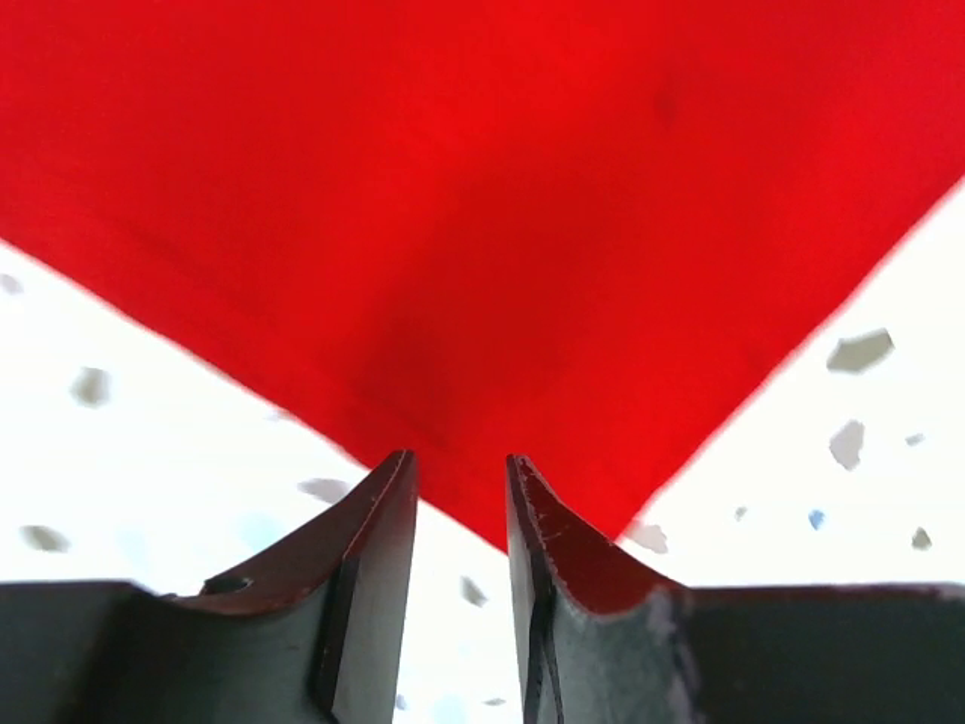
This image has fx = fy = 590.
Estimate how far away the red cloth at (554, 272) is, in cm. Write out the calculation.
True size ≈ 24.5 cm
Edges: (64, 272), (867, 272)
Size in the image = 867 - 64 = 803 px
Depth = focal length · true size / size in the image = 590 · 24.5 / 803 = 18.0 cm
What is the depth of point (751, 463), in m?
0.203
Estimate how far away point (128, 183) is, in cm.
16.9
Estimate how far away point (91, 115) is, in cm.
16.2
